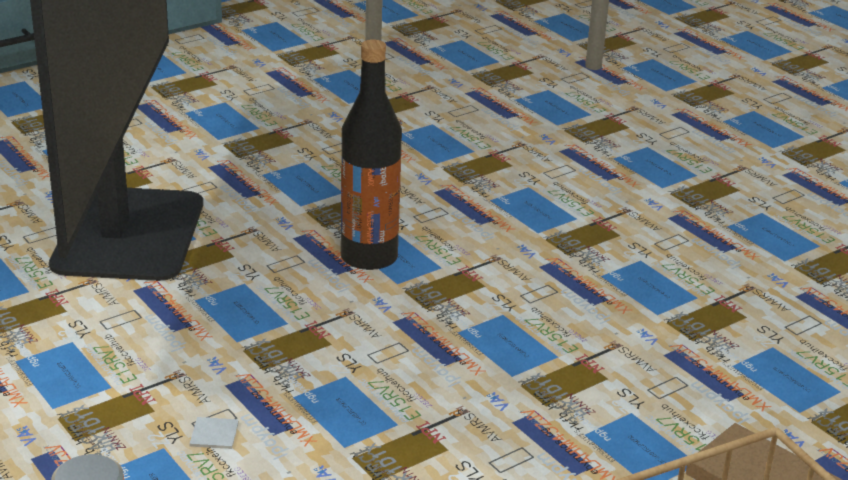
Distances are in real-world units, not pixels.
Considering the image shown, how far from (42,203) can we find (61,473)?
73.3cm

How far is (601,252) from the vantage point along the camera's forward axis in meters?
1.94

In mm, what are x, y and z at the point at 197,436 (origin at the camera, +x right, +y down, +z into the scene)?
(-247, 214, 1575)

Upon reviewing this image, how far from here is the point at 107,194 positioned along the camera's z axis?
187.1 cm

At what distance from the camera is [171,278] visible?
1.85 m

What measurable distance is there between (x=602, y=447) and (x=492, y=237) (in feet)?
1.48

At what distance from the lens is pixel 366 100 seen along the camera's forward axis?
5.834 ft

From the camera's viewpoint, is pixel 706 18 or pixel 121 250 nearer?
pixel 121 250

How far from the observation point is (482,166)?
83.99 inches

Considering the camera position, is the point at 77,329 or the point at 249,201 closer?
the point at 77,329

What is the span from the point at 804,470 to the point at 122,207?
930 millimetres

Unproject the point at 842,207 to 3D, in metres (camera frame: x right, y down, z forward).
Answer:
(0.599, -0.047, 2.068)

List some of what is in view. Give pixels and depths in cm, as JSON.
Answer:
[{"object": "bottle", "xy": [371, 169], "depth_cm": 180.4}, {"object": "tile", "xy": [214, 432], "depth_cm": 158.2}]

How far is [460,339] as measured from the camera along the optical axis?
175.6 cm

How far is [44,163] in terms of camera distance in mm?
2092

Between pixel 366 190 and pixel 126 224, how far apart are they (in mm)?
349

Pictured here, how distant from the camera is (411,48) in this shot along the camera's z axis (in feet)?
8.16

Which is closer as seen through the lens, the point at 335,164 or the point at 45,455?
the point at 45,455
